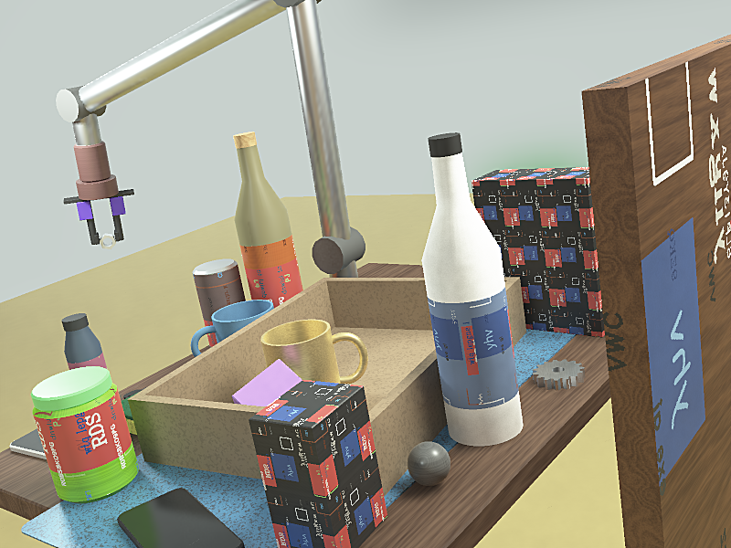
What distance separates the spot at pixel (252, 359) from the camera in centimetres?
Around 105.7 cm
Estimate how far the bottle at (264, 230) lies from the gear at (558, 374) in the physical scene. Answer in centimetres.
Around 45.6 cm
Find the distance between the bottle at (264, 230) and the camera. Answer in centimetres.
Around 115.5 cm
